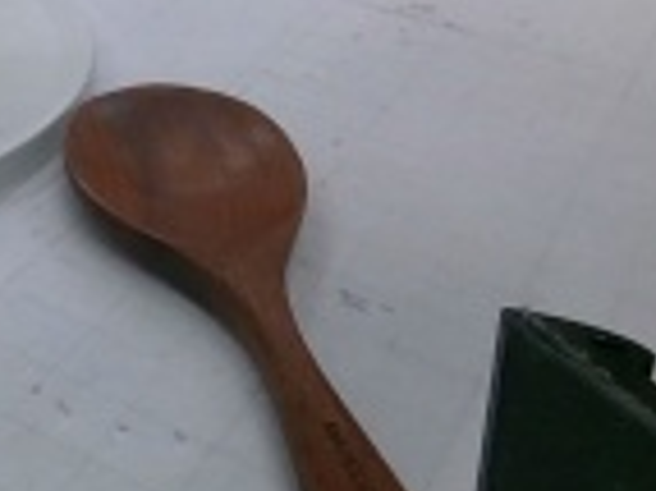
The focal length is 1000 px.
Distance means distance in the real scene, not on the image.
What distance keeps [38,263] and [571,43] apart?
0.259 m

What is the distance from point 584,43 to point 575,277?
6.39 inches

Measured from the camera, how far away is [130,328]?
0.883ft

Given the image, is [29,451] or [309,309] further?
[309,309]

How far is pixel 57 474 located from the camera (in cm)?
22.5

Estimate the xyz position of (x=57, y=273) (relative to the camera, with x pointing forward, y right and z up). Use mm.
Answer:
(281, -78, -8)

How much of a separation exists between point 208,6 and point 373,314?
19.5 cm

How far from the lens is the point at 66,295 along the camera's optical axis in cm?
27.4

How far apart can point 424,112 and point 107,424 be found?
0.633 ft

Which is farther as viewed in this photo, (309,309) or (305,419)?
(309,309)

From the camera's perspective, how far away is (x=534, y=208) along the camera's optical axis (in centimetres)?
34.7

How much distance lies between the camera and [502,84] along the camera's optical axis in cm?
41.2

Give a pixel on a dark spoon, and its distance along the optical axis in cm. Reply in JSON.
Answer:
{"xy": [268, 328], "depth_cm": 25.9}

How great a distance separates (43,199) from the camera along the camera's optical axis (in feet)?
1.007

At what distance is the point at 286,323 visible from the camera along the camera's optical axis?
0.261 m

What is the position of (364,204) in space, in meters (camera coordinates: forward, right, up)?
(0.333, 0.010, 0.013)

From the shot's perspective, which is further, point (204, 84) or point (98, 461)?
point (204, 84)

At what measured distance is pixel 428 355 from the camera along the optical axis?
28.2 centimetres
